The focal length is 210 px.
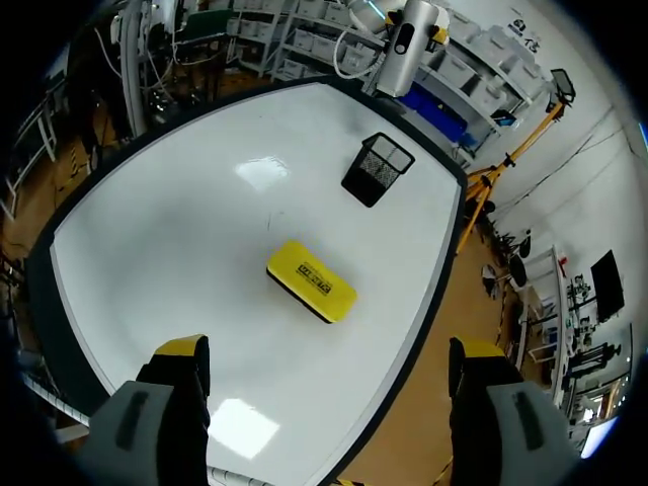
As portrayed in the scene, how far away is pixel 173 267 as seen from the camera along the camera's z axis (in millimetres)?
216

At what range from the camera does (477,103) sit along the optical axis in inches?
42.01

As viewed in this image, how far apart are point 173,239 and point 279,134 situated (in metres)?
0.287

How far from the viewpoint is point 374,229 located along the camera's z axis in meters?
0.347

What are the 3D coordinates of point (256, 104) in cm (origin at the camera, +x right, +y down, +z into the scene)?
(-17.5, -34.5, 40.8)

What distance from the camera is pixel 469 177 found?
5.647 ft

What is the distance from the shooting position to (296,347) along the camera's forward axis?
22.9 cm

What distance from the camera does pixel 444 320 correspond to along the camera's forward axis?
1.271m

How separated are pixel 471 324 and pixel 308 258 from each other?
66.52 inches

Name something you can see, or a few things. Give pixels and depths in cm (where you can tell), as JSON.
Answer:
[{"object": "board", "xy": [182, 232], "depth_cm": 23.9}, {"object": "eraser", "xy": [310, 280], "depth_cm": 24.4}, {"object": "probe", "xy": [406, 47]}, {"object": "cup", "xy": [377, 167], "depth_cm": 30.0}]

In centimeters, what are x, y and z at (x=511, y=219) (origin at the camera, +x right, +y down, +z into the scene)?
(215.3, -34.0, 181.9)

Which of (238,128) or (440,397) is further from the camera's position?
(440,397)

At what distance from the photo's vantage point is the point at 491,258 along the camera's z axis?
71.59 inches

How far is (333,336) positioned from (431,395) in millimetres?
1290

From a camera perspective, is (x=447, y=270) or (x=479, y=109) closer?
(x=447, y=270)

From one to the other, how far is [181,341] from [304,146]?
396 millimetres

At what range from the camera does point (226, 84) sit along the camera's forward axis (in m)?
1.652

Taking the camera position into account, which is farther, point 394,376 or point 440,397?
point 440,397
